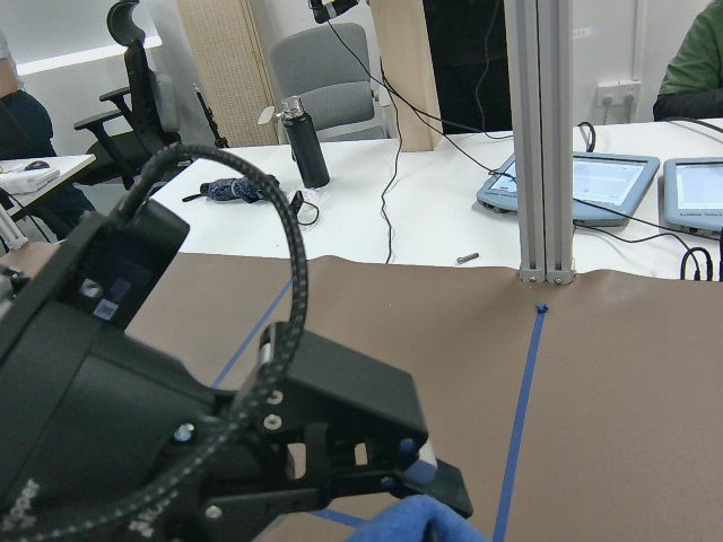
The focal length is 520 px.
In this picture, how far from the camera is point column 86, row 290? 0.198 m
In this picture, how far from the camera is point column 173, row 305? 0.896 m
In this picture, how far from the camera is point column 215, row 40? 2.578 m
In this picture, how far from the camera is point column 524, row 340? 0.645 m
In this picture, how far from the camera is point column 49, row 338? 0.167 m
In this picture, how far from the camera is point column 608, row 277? 0.694 m
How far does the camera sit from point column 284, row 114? 1.273 m
